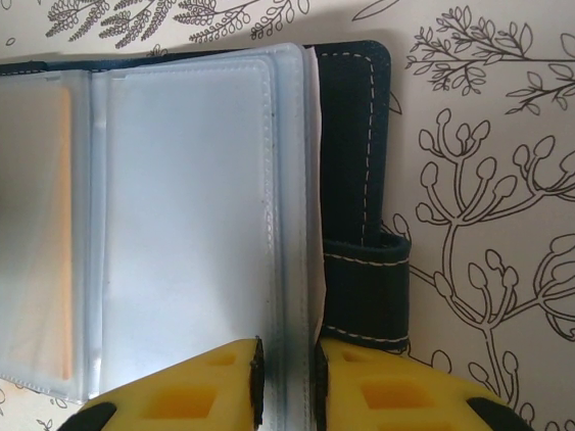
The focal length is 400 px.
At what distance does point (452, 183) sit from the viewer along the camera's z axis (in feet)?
0.28

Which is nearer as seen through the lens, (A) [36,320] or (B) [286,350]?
(B) [286,350]

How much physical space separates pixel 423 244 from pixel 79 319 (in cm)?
9.6

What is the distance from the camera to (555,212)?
0.08m

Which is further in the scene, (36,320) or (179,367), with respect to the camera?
(36,320)

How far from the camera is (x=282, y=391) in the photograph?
9.1 centimetres

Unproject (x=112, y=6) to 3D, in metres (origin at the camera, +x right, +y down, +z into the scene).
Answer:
(-0.051, -0.061, 0.114)

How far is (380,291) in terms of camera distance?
81mm

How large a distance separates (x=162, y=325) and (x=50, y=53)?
0.09 meters

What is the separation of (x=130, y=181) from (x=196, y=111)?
0.03 metres

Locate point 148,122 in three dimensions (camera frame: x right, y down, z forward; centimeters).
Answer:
(-3.5, -2.3, 9.8)

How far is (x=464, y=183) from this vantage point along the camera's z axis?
0.09 m

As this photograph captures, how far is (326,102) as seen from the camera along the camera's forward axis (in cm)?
8.7

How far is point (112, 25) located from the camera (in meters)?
0.11

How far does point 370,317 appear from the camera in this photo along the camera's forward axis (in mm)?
83

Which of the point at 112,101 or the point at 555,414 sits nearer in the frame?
the point at 555,414
